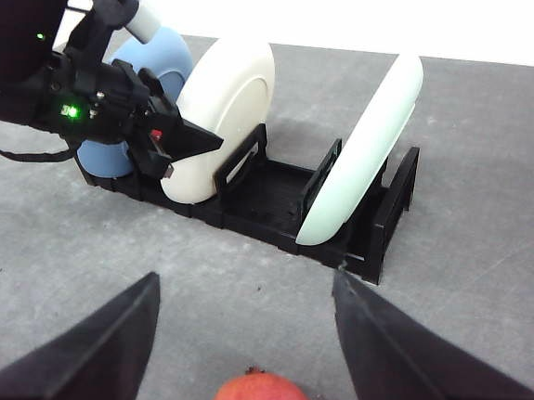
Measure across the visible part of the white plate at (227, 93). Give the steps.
Real size ≈ 16.2 cm
Opposite edges: (207, 198), (235, 38)
Size in the image = √((235 - 207)² + (198 - 38)²) = 162 px
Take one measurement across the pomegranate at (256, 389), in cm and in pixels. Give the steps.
Real size ≈ 5.4 cm
Opposite edges: (219, 389), (300, 389)
Size in the image = 300 - 219 = 81 px
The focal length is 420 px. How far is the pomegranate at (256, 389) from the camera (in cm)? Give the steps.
Distance = focal length · real size / size in the image = 420 · 5.4 / 81 = 28.0 cm
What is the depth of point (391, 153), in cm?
52.8
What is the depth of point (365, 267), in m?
0.388
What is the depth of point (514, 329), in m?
0.344
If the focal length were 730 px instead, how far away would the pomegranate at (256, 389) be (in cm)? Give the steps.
Distance = focal length · real size / size in the image = 730 · 5.4 / 81 = 48.7 cm
